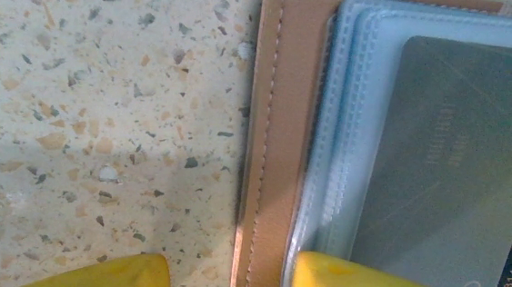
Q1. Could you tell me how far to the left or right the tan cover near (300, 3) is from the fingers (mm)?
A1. right by 15

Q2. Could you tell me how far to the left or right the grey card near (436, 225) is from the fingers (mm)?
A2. right by 55

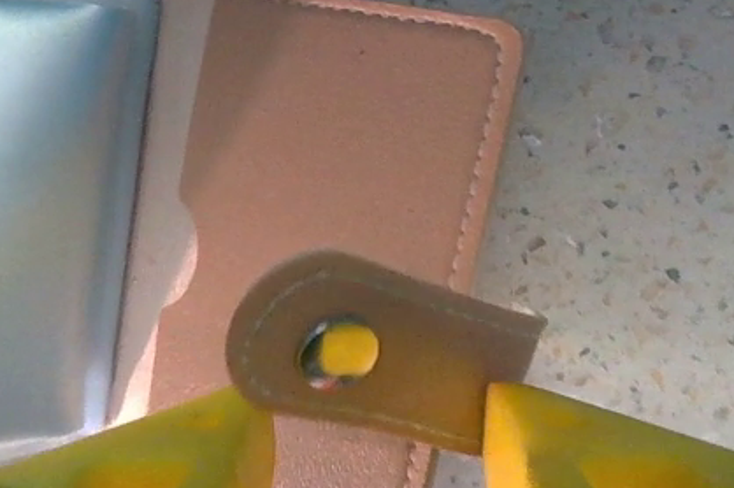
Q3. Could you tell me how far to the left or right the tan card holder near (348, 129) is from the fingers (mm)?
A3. left by 6

